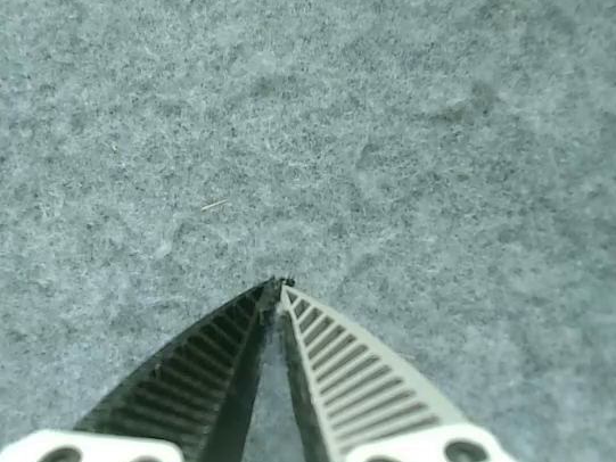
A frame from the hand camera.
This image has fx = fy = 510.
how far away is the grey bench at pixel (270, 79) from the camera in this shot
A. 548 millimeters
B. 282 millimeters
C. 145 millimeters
C. 145 millimeters
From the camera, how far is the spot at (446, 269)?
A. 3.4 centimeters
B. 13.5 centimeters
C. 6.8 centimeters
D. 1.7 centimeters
B. 13.5 centimeters
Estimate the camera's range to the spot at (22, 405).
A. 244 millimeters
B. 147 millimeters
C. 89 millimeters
B. 147 millimeters
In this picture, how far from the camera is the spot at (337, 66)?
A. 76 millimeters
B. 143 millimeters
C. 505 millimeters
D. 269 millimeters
B. 143 millimeters
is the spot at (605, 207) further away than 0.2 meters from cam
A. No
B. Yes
A. No
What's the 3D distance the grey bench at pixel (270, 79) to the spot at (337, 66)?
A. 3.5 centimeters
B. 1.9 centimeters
B. 1.9 centimeters
